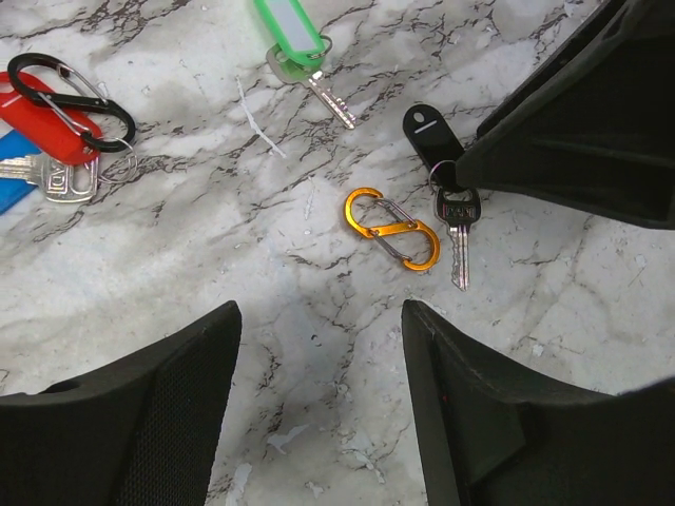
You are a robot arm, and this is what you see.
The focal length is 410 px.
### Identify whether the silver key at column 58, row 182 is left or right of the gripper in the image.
left

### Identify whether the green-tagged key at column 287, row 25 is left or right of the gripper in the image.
left

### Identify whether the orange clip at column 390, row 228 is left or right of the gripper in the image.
right

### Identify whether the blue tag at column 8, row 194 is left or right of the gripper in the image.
left

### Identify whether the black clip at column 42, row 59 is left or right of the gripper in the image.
left

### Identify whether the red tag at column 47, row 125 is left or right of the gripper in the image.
left

